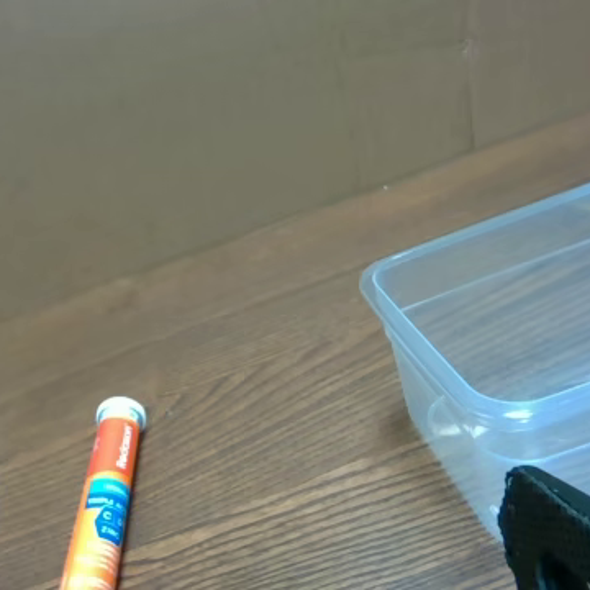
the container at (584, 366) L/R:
Right.
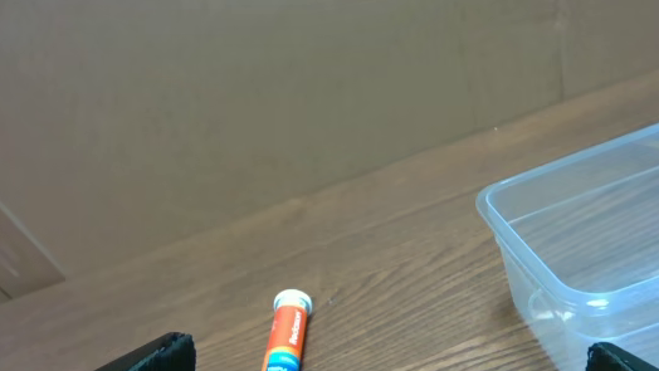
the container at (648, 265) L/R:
Right.
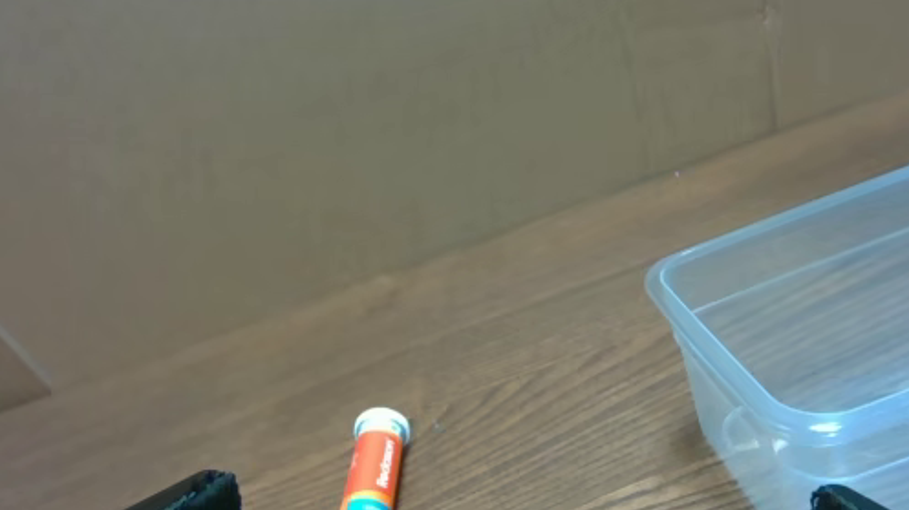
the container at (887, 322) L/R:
Right.
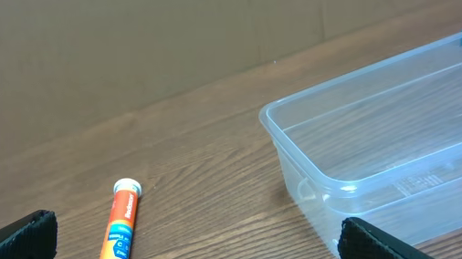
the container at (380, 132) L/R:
Right.
